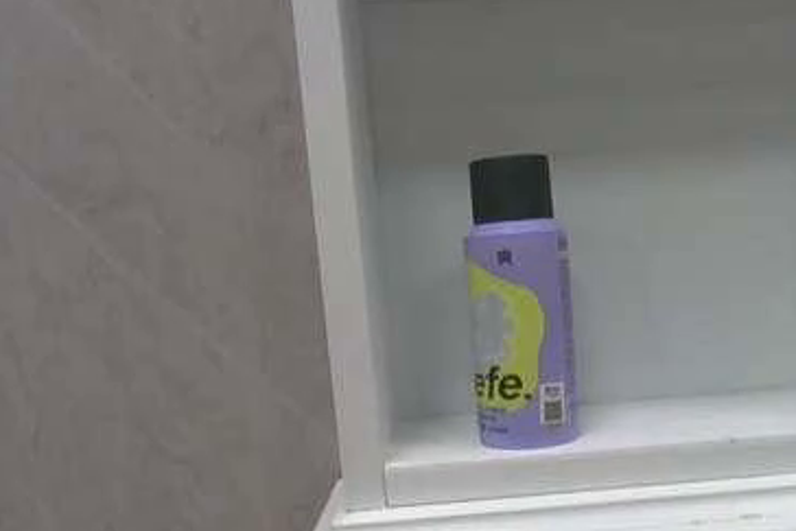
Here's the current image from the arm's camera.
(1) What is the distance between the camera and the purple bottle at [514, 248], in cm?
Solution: That's 34.0 cm.
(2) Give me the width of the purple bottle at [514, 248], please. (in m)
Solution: Best guess: 0.039 m.
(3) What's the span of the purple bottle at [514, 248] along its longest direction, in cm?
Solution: My estimate is 11.8 cm.
